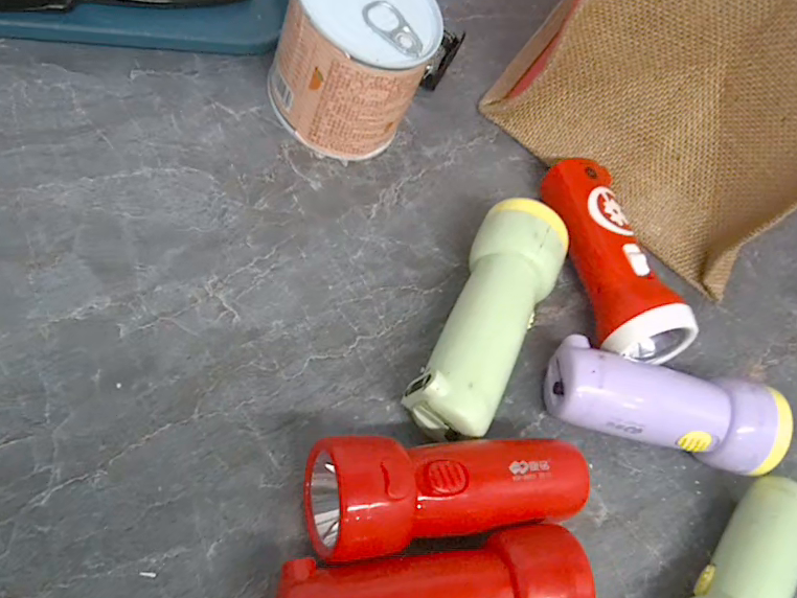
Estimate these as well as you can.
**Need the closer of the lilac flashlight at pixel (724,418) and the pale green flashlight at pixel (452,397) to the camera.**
pale green flashlight

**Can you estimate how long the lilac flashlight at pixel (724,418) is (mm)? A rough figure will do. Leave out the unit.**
126

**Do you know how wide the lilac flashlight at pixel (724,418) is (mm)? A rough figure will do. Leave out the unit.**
35

